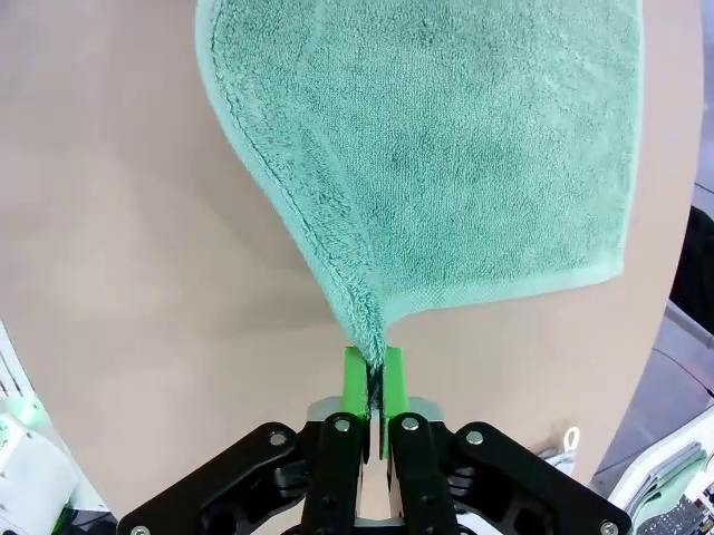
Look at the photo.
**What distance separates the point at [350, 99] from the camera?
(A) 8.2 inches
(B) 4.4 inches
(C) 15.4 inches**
A

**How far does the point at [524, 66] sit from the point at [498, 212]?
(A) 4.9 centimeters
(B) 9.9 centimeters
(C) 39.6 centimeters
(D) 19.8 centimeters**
B

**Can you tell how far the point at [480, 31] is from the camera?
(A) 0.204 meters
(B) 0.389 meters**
A

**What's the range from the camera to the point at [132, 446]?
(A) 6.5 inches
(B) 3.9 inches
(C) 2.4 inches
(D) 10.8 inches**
D

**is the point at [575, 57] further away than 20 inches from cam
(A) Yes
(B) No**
B

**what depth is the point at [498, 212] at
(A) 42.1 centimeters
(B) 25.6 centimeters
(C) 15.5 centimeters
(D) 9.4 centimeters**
B

